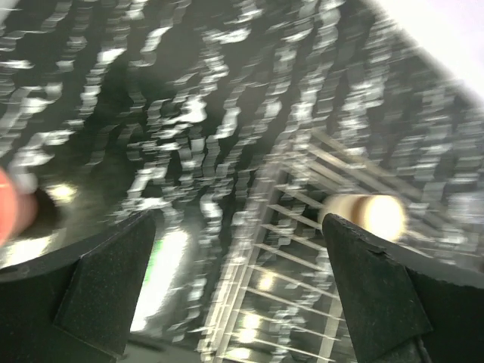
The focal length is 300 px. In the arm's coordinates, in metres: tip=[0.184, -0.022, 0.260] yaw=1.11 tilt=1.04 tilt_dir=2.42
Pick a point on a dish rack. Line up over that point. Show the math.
Dish rack: pixel (276, 311)
Where the gripper would land: (159, 220)
Gap right in the image ≈ 0.177 m
Gap up in the image ≈ -0.133 m
Image right, in the arm's axes = (cos(yaw), sin(yaw)) = (cos(1.11), sin(1.11)) = (0.445, 0.896)
Image up, in the arm's axes = (-sin(yaw), cos(yaw)) = (-0.896, 0.445)
Move = gap right × image right + gap up × image up = 0.177 × (0.445, 0.896) + (-0.133) × (-0.896, 0.445) = (0.198, 0.099) m
New position = tip + move = (0.184, -0.022) + (0.198, 0.099) = (0.382, 0.077) m
Distance to move = √(0.198² + 0.099²) = 0.221 m
Already lined up (within 0.02 m)? 0.221 ≥ 0.02, so no
